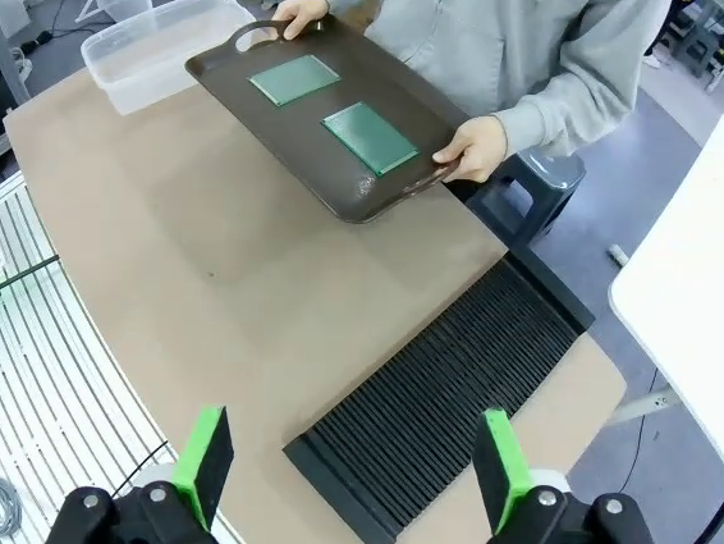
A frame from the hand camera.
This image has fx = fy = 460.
how much behind pixel <553, 23> is pixel <78, 393>
Give it in centimeters.
9 cm

From the viewpoint of this shot, is pixel <449, 268> under 100 cm away? Answer yes or no.
yes

Say how far pixel <697, 137> is from pixel <253, 9>. Give it in centimeters.
290 cm

